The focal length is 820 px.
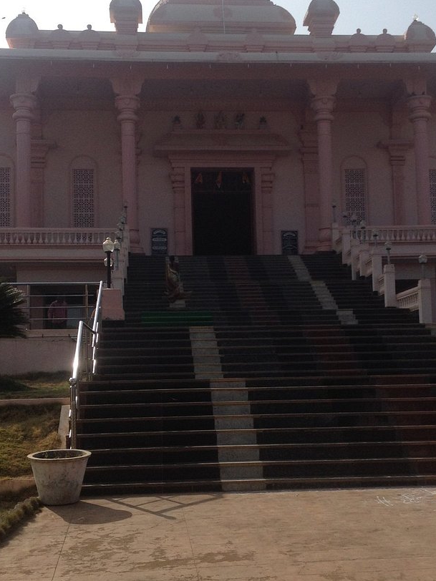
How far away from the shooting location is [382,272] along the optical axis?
18872 millimetres

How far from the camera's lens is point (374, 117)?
26921mm

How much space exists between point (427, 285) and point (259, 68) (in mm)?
10439

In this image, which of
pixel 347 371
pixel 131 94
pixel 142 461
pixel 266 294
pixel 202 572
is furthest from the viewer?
pixel 131 94

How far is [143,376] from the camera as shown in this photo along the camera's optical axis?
41.4 ft

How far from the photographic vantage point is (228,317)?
55.2 ft

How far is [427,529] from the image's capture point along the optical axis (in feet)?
22.9

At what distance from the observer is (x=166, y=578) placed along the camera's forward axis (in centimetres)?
568

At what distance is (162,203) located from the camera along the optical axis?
2618 cm

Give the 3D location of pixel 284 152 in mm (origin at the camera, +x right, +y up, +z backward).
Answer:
(2162, 4497, -26420)

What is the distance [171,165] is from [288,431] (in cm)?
1678

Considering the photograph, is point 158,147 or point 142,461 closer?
point 142,461

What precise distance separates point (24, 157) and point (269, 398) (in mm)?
14477

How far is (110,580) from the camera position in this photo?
18.6 ft

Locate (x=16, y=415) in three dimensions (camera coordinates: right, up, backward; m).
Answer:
(-2.79, -1.73, -11.46)

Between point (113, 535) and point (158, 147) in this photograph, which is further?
point (158, 147)

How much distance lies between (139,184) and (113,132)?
1908 mm

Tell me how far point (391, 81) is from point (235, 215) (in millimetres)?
6985

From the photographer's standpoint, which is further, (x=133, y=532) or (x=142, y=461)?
(x=142, y=461)

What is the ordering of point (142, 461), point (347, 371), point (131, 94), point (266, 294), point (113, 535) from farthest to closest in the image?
point (131, 94)
point (266, 294)
point (347, 371)
point (142, 461)
point (113, 535)

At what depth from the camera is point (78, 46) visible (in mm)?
26180

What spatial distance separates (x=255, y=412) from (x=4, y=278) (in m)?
13.0

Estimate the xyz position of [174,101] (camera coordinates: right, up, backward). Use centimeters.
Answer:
(-139, 603, -2610)
